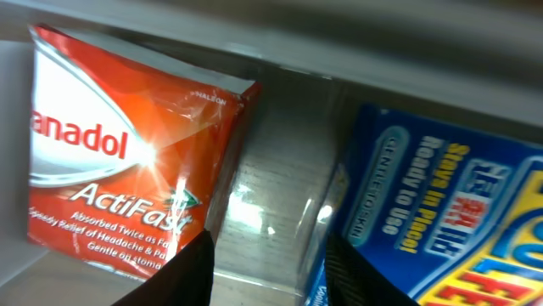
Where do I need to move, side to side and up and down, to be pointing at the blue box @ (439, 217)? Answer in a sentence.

In the wrist camera view, aligning the jaws with the blue box takes a move of 5.8 cm right and 1.3 cm up.

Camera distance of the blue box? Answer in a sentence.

In camera coordinates, the blue box has a depth of 9.3 cm.

